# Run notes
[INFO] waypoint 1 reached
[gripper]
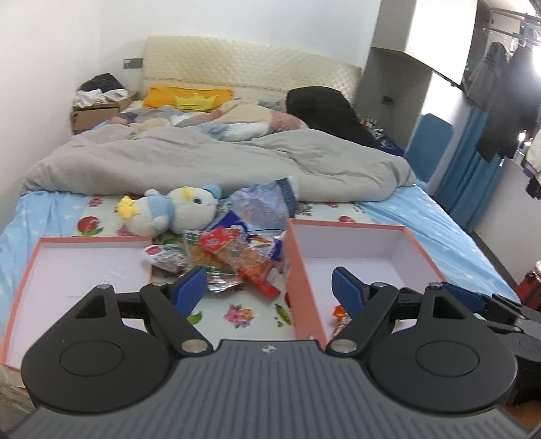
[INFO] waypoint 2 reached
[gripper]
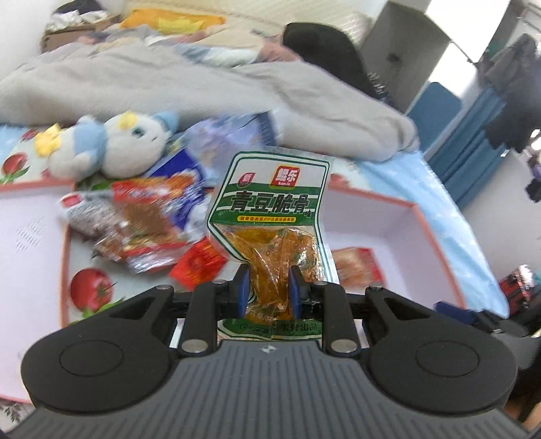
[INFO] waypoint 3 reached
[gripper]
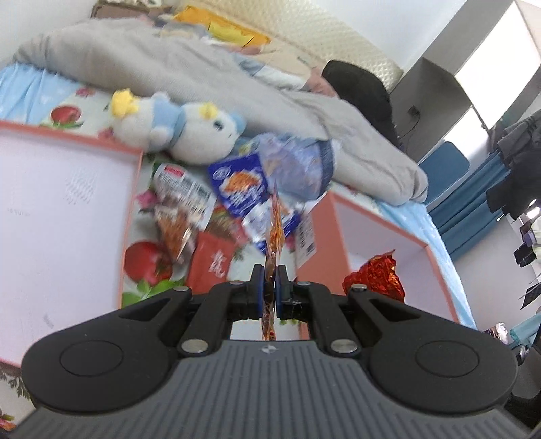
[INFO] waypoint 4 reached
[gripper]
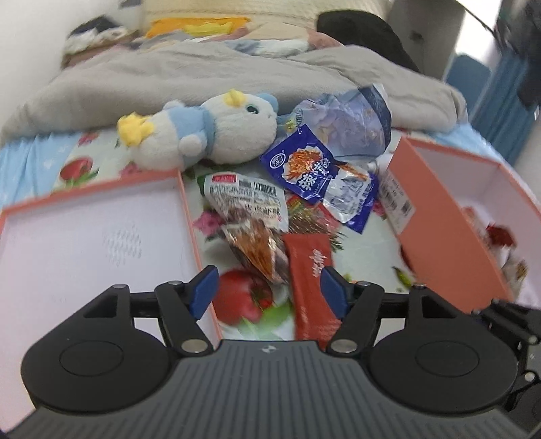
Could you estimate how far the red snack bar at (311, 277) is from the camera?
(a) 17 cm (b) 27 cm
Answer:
(b) 27 cm
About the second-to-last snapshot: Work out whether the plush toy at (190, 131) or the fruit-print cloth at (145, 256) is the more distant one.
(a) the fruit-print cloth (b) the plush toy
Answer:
(b) the plush toy
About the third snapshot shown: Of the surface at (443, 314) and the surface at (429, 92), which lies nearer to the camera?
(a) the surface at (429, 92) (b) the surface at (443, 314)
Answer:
(b) the surface at (443, 314)
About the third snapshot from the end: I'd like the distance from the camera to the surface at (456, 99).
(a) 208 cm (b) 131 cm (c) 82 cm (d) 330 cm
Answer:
(b) 131 cm
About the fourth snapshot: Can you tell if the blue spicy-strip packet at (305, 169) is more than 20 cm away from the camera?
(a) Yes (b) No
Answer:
(a) Yes
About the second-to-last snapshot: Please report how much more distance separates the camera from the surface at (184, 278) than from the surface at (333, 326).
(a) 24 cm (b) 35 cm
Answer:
(a) 24 cm
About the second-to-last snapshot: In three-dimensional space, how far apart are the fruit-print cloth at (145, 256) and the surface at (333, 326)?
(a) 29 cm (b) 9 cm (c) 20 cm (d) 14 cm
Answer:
(a) 29 cm
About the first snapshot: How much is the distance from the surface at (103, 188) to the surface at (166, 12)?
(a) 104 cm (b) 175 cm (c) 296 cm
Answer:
(b) 175 cm
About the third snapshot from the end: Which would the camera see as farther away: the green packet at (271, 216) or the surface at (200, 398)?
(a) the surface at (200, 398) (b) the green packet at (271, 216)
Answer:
(b) the green packet at (271, 216)
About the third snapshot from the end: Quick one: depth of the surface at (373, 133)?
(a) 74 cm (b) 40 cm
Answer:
(a) 74 cm
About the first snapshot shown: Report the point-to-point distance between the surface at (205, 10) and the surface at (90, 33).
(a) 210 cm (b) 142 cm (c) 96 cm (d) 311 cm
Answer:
(c) 96 cm
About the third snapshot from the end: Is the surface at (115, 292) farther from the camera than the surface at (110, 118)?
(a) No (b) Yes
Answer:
(a) No
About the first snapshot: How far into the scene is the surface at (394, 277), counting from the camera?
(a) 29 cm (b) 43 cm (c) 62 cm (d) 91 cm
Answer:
(c) 62 cm
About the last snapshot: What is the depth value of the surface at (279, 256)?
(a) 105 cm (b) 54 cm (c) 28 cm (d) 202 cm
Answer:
(c) 28 cm
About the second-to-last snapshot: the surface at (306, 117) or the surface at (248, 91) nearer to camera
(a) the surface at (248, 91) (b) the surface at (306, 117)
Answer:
(a) the surface at (248, 91)
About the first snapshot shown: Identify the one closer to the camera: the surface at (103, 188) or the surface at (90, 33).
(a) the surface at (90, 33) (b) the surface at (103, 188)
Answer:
(b) the surface at (103, 188)
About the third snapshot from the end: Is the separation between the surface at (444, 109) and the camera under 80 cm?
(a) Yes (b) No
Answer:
(b) No
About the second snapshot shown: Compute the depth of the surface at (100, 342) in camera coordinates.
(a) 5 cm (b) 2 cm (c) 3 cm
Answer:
(a) 5 cm
